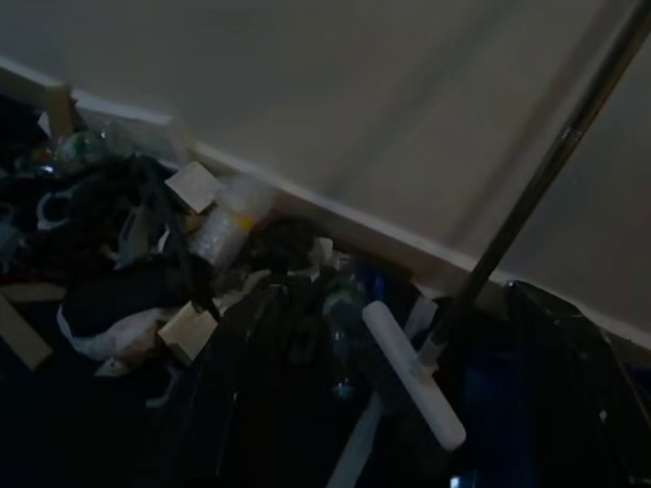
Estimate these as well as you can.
Of the two, the spot at pixel [619, 422] and the spot at pixel [391, 388], the farther is the spot at pixel [391, 388].
Of the two, the spot at pixel [643, 470] and the spot at pixel [473, 378], the farther is the spot at pixel [473, 378].
Of the two, the spot at pixel [71, 79] and the spot at pixel [641, 459], the farther is the spot at pixel [71, 79].
